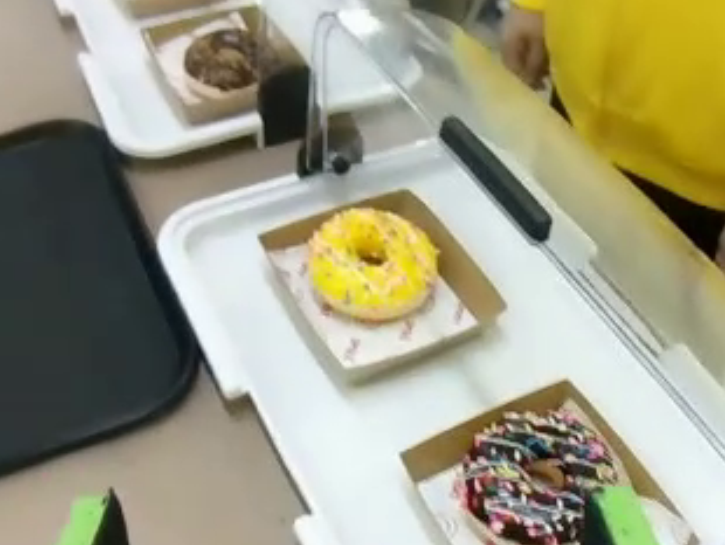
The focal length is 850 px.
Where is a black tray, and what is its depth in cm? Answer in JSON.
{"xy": [10, 328], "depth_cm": 56.8}
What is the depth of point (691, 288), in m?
0.416
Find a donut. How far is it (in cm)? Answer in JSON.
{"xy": [373, 265], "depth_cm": 61.4}
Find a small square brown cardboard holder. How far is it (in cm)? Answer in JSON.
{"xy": [461, 272], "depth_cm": 61.3}
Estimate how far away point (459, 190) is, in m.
0.714
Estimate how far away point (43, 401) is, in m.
0.528
